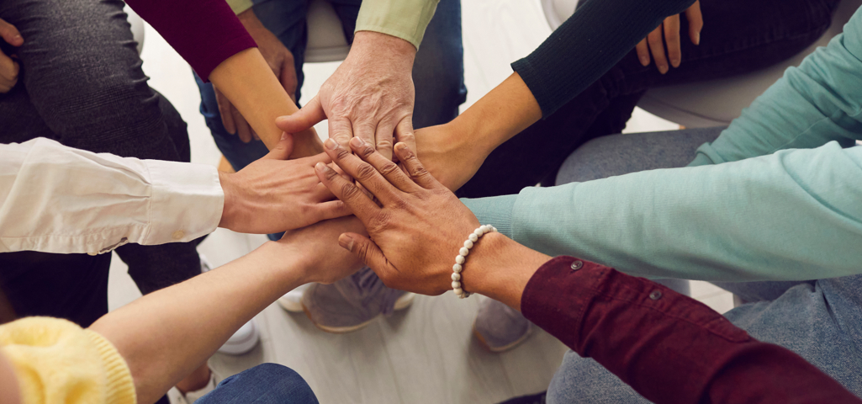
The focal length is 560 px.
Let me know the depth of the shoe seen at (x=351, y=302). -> approx. 32.7 in
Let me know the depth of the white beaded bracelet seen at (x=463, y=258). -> approx. 20.0 in
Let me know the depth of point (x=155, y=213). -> approx. 20.7 in
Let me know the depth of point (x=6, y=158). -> approx. 18.6 in
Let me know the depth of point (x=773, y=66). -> approx. 27.8 in
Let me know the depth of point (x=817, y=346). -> approx. 20.4 in
